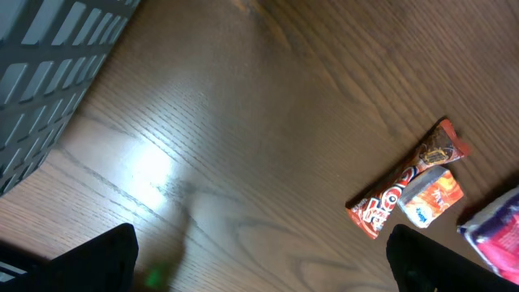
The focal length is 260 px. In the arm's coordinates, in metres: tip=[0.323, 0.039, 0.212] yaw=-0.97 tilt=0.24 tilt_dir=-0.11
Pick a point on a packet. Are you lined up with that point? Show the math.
Packet: at (442, 149)
Spot straight below the gripper: (230, 123)
Error right in the image: about 0.255 m
Error up in the image: about -0.029 m
Image right, in the arm's axes = (cos(yaw), sin(yaw)) = (cos(-0.97), sin(-0.97)) = (0.565, -0.825)
Image up, in the arm's axes = (-sin(yaw), cos(yaw)) = (0.825, 0.565)
Move = error right * image right + error up * image up = 0.255 * (0.565, -0.825) + (-0.029) * (0.825, 0.565) = (0.120, -0.227) m
Goal = tip + move = (0.323, 0.039) + (0.120, -0.227) = (0.443, -0.188) m
Distance to move = sqrt(0.120^2 + (-0.227)^2) = 0.257 m
Lined up (within 0.02 m)? 0.257 >= 0.02, so no
